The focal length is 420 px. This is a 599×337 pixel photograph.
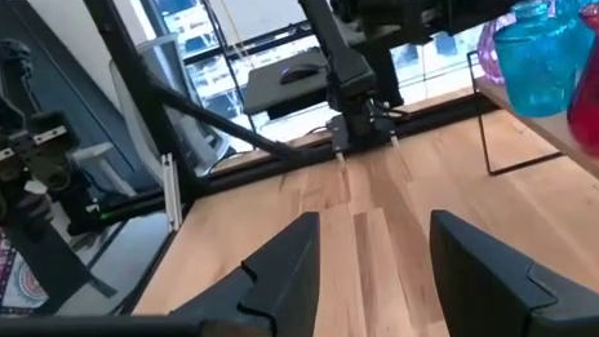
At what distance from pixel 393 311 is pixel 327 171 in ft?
1.259

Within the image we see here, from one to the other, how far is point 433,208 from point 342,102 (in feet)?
0.936

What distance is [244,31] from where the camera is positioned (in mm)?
3272

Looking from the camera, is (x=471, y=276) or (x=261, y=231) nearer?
(x=471, y=276)

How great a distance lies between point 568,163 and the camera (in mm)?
531

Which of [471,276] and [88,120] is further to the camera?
[88,120]

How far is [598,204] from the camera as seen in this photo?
44.4 centimetres

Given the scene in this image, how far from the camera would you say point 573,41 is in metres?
0.330

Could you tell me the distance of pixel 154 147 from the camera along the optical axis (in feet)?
2.770

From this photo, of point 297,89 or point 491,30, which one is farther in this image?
point 297,89

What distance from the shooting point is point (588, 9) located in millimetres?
253

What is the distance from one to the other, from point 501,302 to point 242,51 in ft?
11.369

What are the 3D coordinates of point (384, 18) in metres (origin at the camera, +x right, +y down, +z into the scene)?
(0.108, -0.189, 0.517)

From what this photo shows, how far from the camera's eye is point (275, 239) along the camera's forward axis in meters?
0.088

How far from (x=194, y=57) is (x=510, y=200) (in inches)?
131.23

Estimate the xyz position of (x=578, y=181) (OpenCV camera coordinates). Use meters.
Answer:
(0.349, 0.016, 0.491)

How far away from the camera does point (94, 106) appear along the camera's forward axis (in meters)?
3.423

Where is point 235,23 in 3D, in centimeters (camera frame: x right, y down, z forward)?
(-48.4, -111.6, 325.6)

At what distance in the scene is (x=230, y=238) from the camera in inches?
26.82

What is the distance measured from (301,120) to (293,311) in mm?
1062

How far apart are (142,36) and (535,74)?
11.540 ft

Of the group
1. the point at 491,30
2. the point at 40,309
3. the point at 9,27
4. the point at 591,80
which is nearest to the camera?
the point at 591,80

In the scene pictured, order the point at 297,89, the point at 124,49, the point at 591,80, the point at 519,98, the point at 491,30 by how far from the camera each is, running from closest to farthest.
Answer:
the point at 591,80 < the point at 519,98 < the point at 491,30 < the point at 124,49 < the point at 297,89
